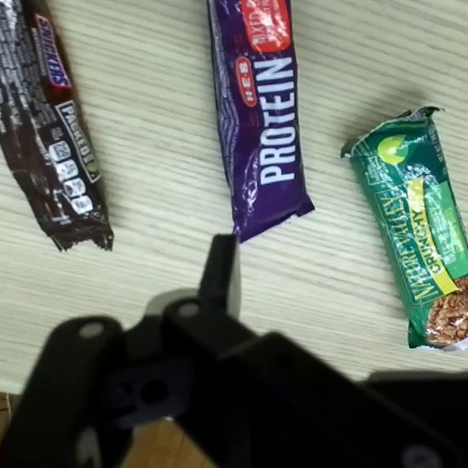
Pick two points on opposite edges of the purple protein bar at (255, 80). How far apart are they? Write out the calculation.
Actual span ≈ 3.7 cm
Opposite edges: (214, 84), (296, 78)
Span in pixels = sqrt((296 - 214)^2 + (84 - 78)^2) = 82 px
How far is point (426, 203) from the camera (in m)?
0.267
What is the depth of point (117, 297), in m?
0.285
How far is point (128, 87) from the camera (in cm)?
25.7
